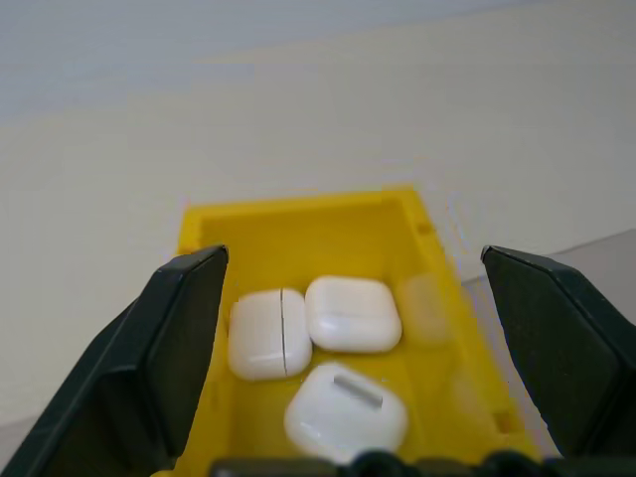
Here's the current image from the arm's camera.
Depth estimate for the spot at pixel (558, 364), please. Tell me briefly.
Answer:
7.3 cm, roughly.
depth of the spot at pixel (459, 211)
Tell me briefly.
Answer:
26.6 cm, roughly.
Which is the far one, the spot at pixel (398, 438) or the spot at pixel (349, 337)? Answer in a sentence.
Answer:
The spot at pixel (349, 337) is the more distant one.
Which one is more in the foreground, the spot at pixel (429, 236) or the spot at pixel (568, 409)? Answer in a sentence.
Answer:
Pretty sure it's the spot at pixel (568, 409).
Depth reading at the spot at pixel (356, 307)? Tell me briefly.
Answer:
18.3 cm.
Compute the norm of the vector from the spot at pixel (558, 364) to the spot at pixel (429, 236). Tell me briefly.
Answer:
Around 9.7 cm.
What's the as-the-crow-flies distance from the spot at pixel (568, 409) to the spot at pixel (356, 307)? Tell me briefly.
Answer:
Roughly 11.5 cm.
